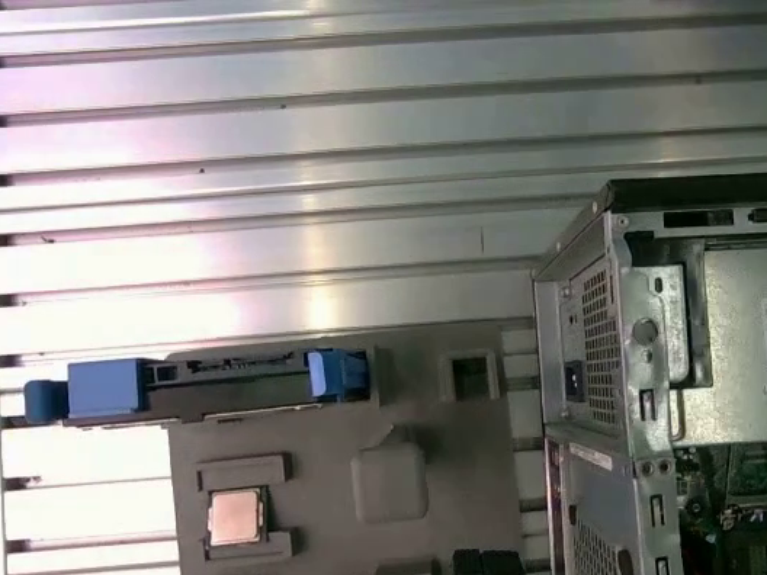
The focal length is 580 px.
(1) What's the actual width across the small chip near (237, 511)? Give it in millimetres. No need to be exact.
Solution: 34
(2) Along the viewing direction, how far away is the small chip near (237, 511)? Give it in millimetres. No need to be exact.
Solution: 355
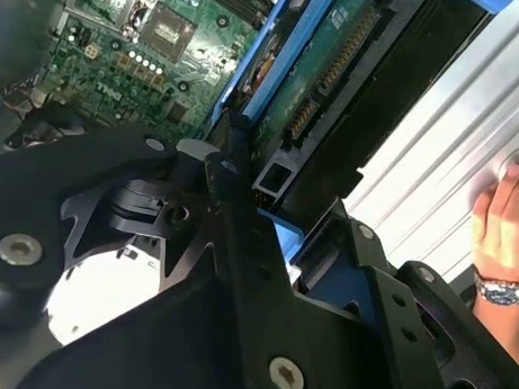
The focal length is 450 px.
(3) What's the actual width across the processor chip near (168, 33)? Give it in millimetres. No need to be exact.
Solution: 41
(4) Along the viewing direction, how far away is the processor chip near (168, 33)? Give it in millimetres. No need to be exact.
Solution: 417
